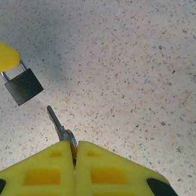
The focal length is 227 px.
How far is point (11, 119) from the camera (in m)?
0.305
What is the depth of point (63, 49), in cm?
29.8
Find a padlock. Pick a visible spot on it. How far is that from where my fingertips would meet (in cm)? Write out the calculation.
Where the fingertips would meet: pixel (75, 154), depth ≈ 9.3 cm
Padlock: pixel (23, 86), depth ≈ 23.4 cm
Ahead = object depth - fingertip depth = 23.4 - 9.3 = 14.1 cm
Right of the fingertips ≈ -5.1 cm
Down from the fingertips ≈ -1.8 cm
Total distance = √(ahead² + right² + down²) = √(14.1² + (-5.1)² + (-1.8)²) = 15.1 cm
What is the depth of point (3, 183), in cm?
6.2
